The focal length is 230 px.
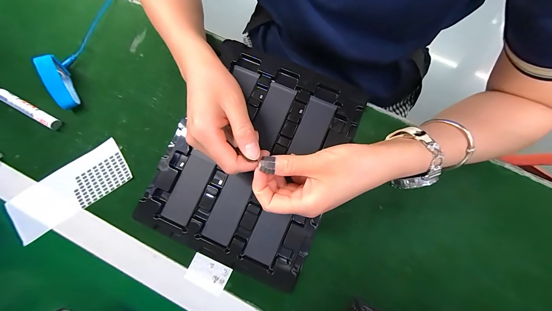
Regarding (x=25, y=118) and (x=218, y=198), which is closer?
(x=218, y=198)

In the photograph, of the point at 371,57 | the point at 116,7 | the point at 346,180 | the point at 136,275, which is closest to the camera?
the point at 346,180

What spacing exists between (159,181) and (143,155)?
0.047 m

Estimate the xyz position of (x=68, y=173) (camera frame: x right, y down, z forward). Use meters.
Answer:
(-0.276, 0.024, 0.309)

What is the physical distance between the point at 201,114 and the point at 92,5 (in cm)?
32.1

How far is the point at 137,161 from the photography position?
1.027 feet

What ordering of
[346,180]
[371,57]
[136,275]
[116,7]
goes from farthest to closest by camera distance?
[116,7]
[371,57]
[136,275]
[346,180]

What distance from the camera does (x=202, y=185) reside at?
301 millimetres

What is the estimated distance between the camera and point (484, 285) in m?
0.283

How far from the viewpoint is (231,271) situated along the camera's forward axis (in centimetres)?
28.6

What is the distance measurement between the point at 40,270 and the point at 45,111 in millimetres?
245

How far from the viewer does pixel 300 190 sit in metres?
0.221

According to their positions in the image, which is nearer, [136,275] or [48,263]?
[136,275]

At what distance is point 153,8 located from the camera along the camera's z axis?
29.4cm

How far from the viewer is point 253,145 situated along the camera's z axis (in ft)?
0.723

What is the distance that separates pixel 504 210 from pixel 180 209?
1.377 feet

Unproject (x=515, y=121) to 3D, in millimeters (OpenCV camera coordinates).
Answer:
(256, -37, 248)

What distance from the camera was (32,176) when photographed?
31.1 centimetres

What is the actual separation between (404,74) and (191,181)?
0.357 meters

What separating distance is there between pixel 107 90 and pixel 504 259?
0.570 metres

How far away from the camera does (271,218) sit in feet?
0.957

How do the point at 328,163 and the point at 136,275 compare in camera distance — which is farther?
the point at 136,275

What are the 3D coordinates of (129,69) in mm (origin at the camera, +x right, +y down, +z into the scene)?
(-214, -126, 338)
